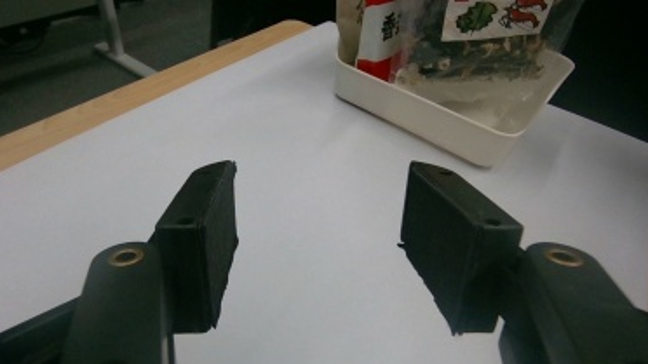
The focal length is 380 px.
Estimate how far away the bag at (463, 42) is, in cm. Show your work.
Physical size ≈ 16.7 cm
Edge pixels: (403, 42), (563, 42)
Size in pixels = 563 - 403 = 160 px
Depth = focal length · physical size / size in pixels = 380 · 16.7 / 160 = 39.7 cm
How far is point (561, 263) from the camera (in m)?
0.072
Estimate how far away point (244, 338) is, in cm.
25.2
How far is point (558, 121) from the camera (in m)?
0.512
